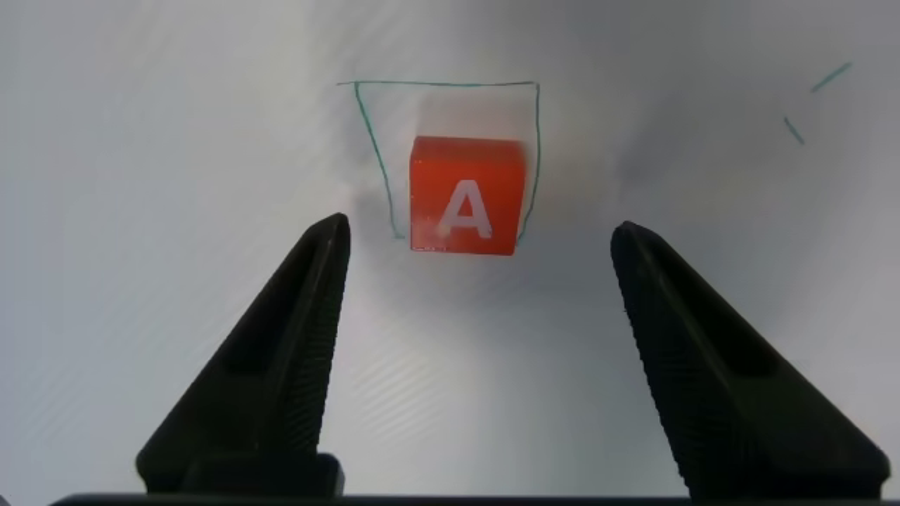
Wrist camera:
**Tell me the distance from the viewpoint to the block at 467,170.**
The block at 467,170 sits 11.7 cm from the camera.

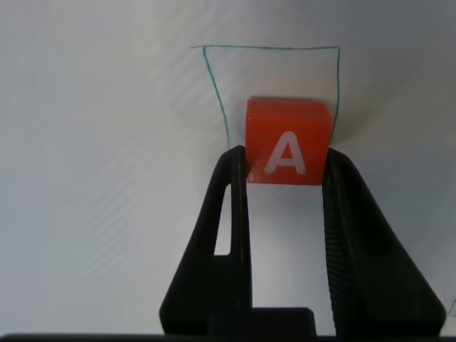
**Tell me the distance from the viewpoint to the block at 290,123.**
The block at 290,123 sits 10.7 cm from the camera.

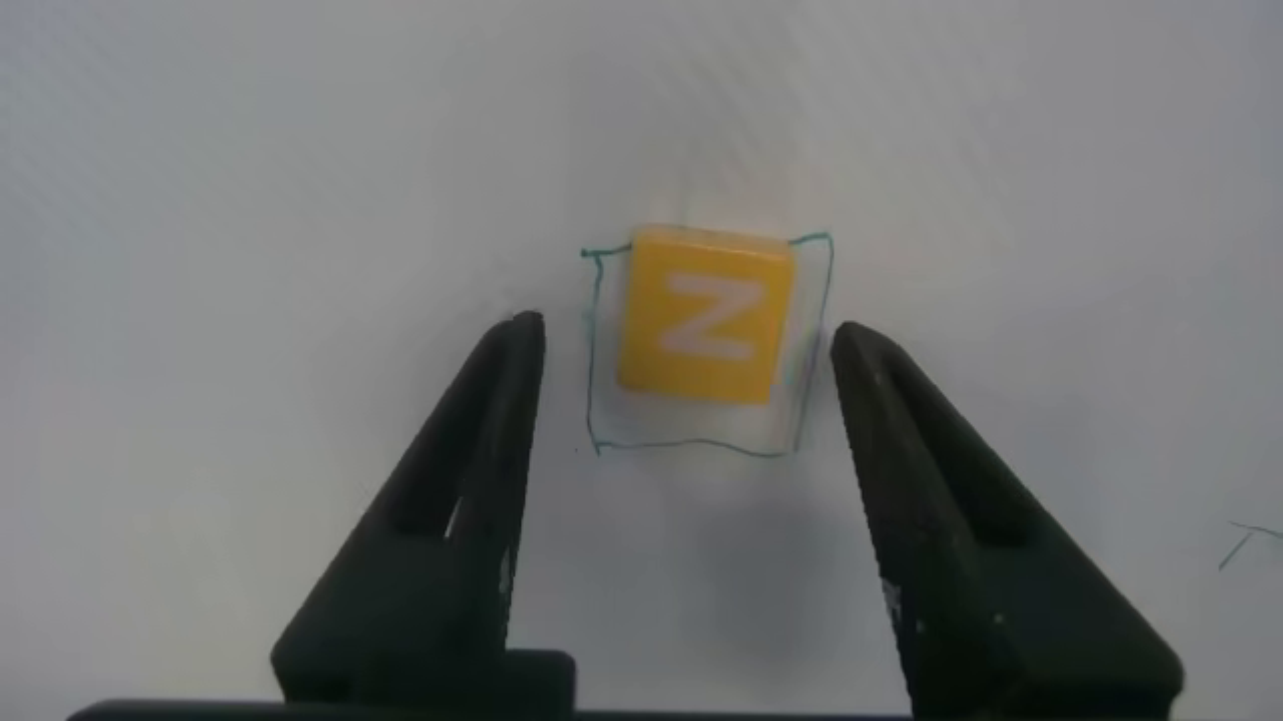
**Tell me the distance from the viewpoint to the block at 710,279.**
The block at 710,279 sits 12.6 cm from the camera.

